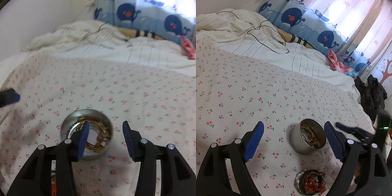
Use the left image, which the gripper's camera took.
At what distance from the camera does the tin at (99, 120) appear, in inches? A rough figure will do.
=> Approx. 8 in
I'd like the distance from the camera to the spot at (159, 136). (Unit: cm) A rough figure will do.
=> Approx. 16 cm
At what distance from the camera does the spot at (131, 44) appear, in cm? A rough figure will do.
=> Approx. 58 cm
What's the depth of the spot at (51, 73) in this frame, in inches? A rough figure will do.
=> Approx. 15 in
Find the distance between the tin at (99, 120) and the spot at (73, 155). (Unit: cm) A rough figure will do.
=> Approx. 13 cm
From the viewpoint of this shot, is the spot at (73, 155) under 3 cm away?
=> No
